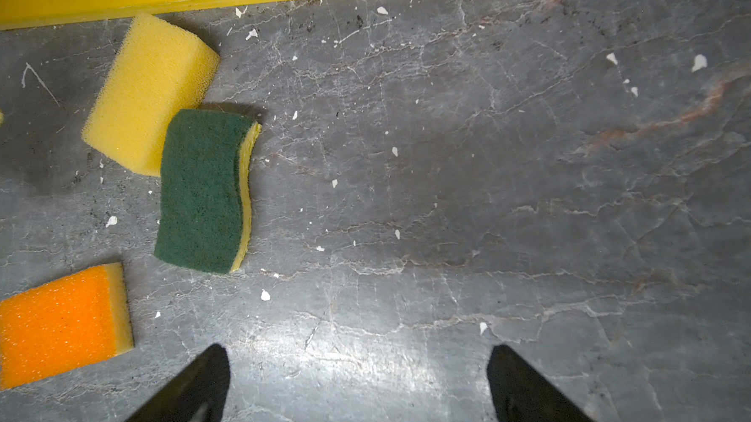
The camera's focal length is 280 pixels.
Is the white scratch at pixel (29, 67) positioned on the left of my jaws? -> Yes
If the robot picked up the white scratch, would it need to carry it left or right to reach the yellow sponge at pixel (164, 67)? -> Right
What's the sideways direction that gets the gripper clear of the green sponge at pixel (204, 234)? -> Right
